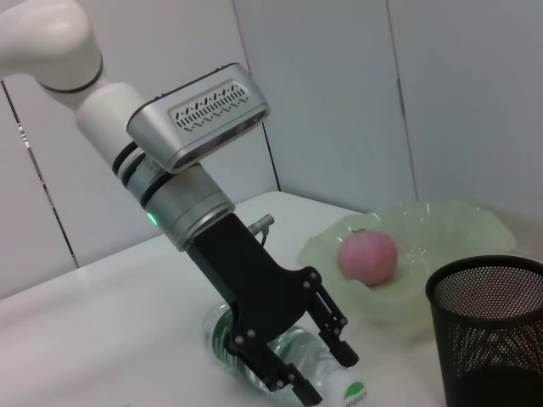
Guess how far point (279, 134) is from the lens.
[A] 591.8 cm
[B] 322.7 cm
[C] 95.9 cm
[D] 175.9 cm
C

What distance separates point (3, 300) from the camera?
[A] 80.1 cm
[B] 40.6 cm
A

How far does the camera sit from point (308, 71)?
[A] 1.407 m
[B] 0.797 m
B

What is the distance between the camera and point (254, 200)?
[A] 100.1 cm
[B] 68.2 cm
A

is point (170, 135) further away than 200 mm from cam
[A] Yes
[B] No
A

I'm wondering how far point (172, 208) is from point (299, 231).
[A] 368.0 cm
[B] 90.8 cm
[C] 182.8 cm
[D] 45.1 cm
D

